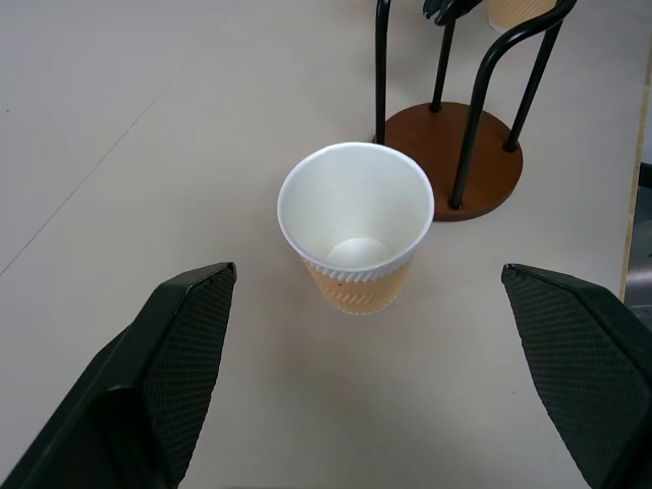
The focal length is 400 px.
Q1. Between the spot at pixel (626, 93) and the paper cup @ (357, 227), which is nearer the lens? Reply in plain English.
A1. The nearer one is the paper cup @ (357, 227).

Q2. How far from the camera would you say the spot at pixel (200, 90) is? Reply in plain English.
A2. It's about 0.37 metres away.

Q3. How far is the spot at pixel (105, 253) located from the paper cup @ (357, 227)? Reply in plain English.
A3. Approximately 0.18 metres.

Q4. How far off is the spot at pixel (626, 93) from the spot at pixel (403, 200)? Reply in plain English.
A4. Close to 0.24 metres.

